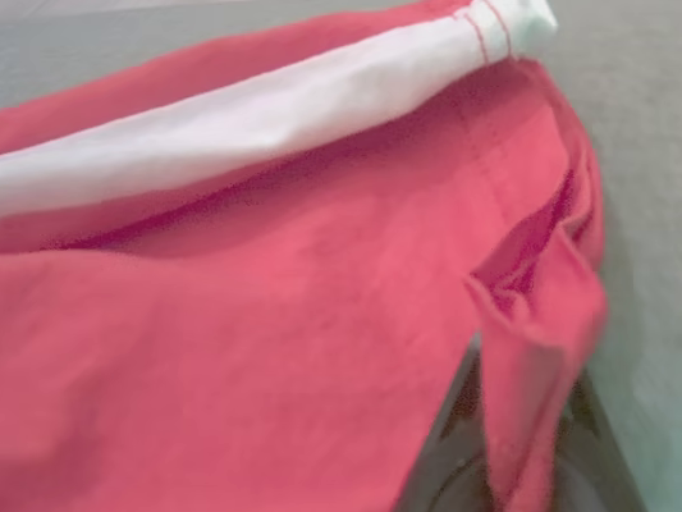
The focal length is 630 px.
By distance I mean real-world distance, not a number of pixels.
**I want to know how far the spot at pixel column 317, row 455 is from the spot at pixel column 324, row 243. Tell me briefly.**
About 4.0 cm, straight-line.

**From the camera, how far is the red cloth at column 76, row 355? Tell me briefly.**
Roughly 11.1 cm from the viewpoint.

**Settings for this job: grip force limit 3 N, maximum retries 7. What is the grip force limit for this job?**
3 N

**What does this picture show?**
It shows a robot's gripper at a bunched-up edge of a pinkish-red cloth item with a white strip.

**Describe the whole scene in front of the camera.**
A pinkish-red piece of fabric with a white band fills most of the view, lying over a plain grey-green surface. At the lower right, a dark gripper has a folded bit of the fabric between its fingers. The image is a little blurry.

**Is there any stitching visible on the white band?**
Yes, there are red stitch lines near one end of it.

